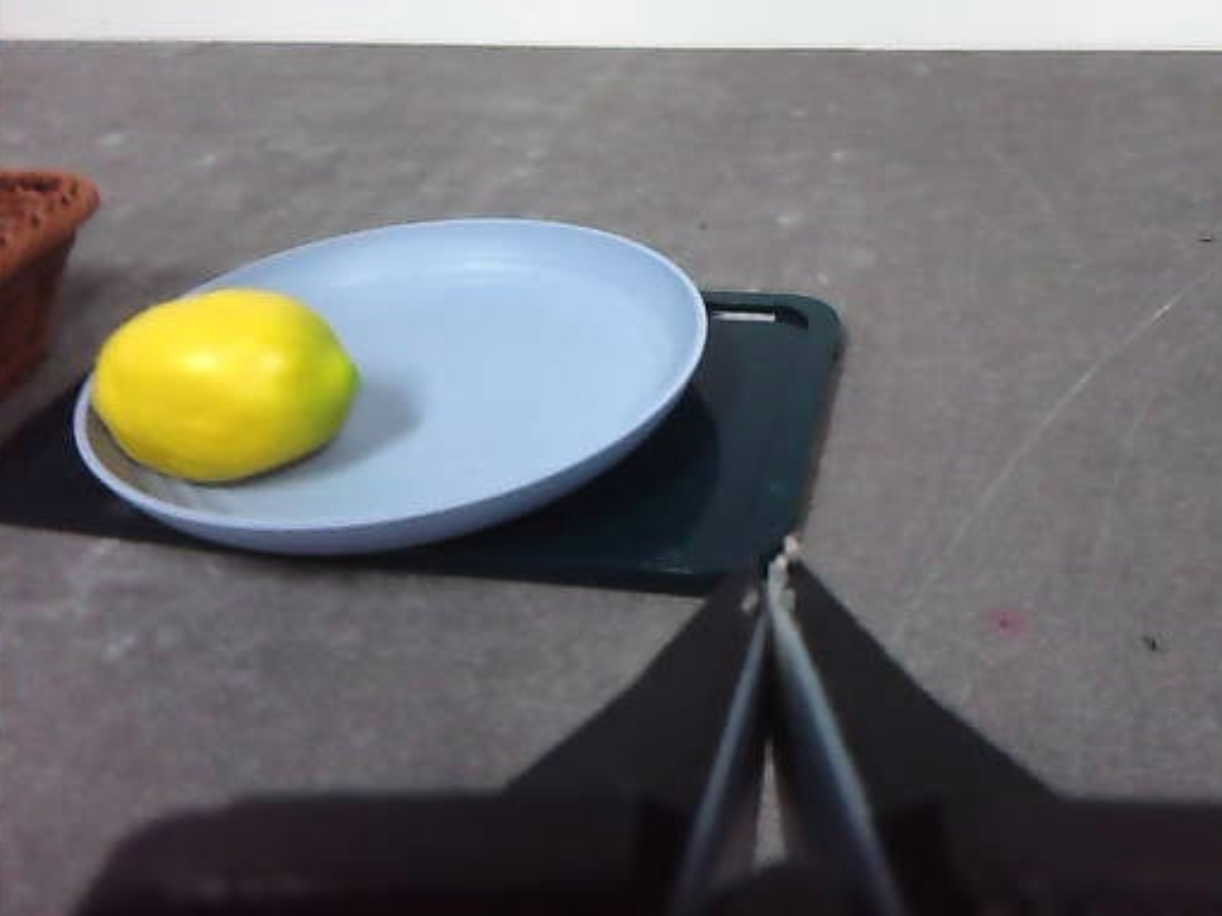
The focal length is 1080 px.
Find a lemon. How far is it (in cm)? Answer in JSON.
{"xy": [221, 383], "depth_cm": 31.2}
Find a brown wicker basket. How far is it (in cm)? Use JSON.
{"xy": [37, 209], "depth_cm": 40.6}
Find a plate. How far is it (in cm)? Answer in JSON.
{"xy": [520, 347], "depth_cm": 40.0}
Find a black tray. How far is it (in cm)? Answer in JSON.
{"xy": [711, 491], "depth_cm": 33.3}
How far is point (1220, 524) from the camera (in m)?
0.319
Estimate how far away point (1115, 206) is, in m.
0.509
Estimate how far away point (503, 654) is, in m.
0.287
